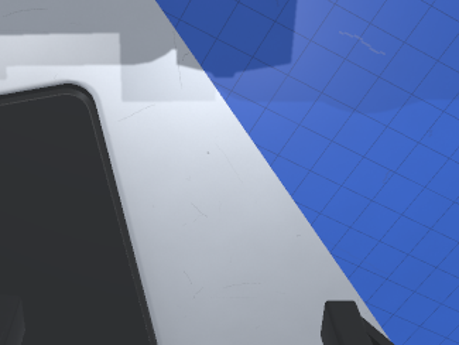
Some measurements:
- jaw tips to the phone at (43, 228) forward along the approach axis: 10 cm
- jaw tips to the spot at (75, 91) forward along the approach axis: 10 cm
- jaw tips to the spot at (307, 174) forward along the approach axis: 11 cm
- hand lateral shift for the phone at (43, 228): left 6 cm
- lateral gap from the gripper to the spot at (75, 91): left 4 cm
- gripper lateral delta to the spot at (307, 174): right 6 cm
